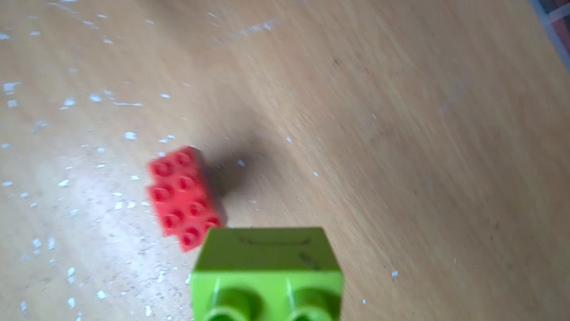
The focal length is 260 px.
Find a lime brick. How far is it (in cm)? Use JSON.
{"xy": [267, 277], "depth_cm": 5.6}
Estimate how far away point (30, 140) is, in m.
0.26
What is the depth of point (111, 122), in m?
0.27
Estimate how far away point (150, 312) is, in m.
0.27
